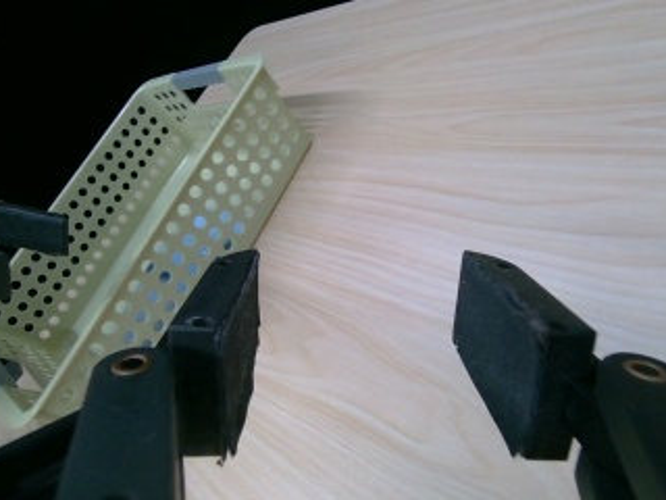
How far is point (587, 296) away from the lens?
0.207m

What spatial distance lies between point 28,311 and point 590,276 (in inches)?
17.74

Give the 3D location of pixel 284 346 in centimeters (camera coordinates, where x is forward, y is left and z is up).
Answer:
(28.7, 3.1, -6.2)

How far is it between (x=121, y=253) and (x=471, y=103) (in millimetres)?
368

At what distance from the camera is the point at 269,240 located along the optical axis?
1.152 ft

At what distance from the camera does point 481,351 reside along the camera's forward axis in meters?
0.090

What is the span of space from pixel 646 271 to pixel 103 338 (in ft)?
0.952

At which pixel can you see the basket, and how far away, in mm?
(175, 209), 298 mm

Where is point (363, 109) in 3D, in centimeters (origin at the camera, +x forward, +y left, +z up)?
(37.6, -2.5, 11.6)

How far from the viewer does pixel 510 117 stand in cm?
28.6

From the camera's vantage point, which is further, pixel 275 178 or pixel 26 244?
pixel 275 178

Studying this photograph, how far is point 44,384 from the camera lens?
1.114 ft

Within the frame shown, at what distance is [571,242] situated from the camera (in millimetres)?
224

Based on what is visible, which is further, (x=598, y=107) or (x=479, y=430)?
(x=598, y=107)

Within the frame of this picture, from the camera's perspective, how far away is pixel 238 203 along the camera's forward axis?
339 millimetres

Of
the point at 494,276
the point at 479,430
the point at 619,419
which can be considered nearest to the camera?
the point at 619,419

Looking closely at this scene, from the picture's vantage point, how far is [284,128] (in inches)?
14.18

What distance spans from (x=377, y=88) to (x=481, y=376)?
331 mm
